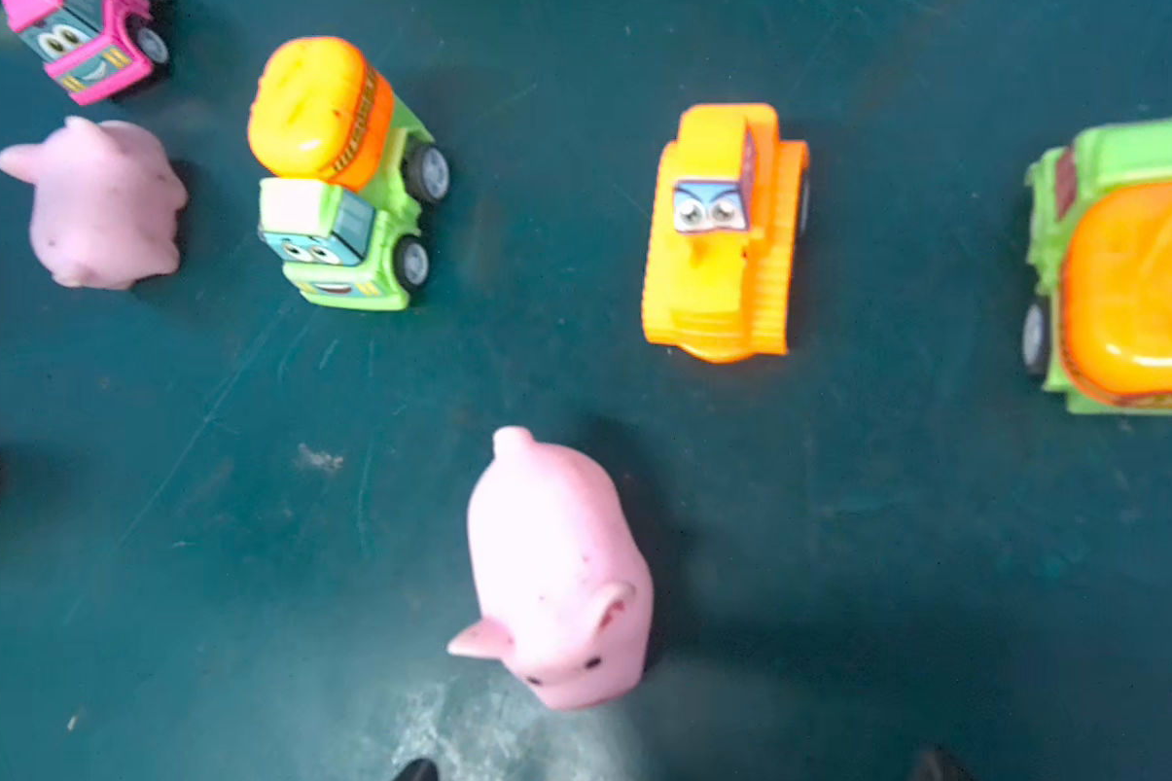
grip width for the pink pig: 3 centimeters
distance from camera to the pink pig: 11 centimeters
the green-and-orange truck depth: 9 centimeters
